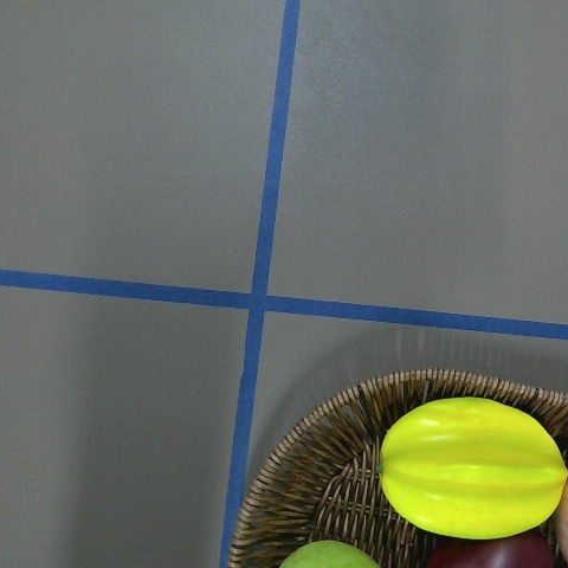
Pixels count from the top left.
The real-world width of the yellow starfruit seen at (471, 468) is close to 3.9 in.
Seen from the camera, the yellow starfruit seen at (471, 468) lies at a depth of 11.3 in.
